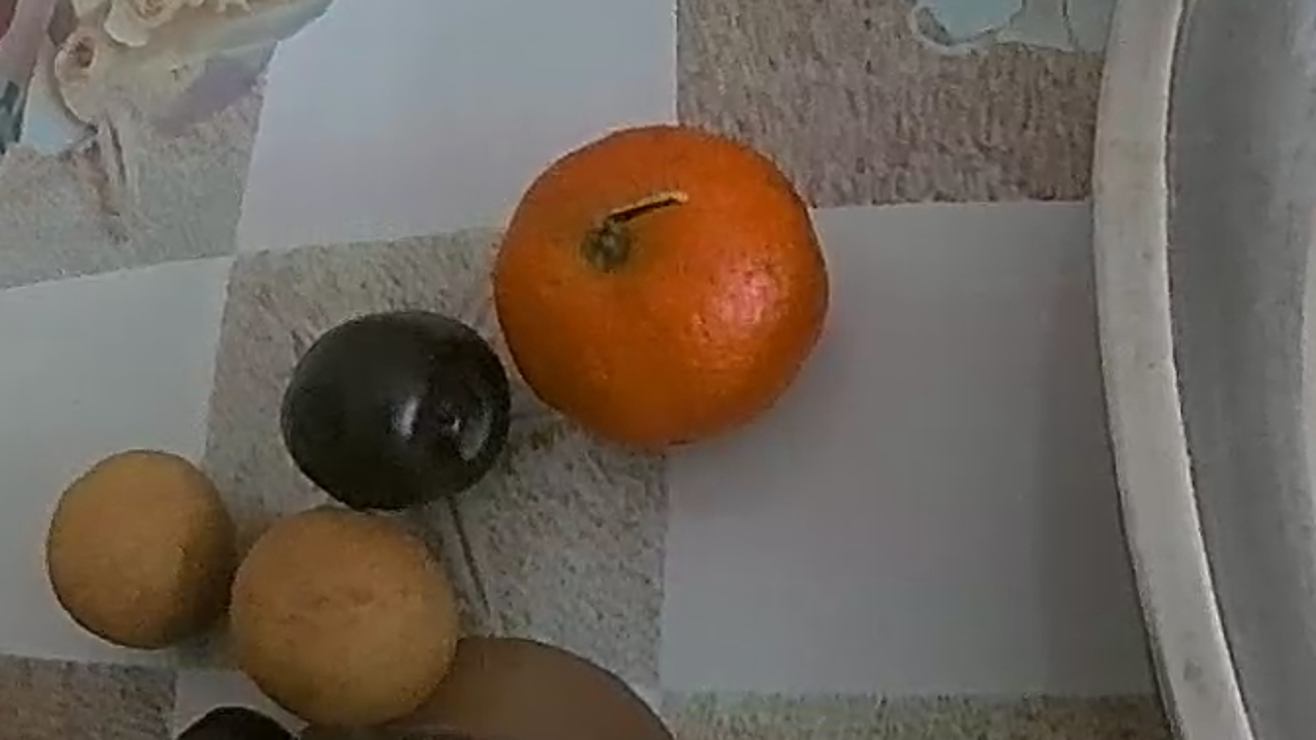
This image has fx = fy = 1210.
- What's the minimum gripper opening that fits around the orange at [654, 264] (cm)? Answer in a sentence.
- The orange at [654, 264] has a width of 3.5 centimetres.
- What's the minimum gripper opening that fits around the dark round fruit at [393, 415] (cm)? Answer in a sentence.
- The dark round fruit at [393, 415] has a width of 2.7 centimetres.
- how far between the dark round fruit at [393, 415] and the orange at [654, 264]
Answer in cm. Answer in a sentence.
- Going straight from the dark round fruit at [393, 415] to the orange at [654, 264] covers 3.4 centimetres.
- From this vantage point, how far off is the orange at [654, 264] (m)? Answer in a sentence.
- The distance between the lens and the orange at [654, 264] is 0.121 metres.
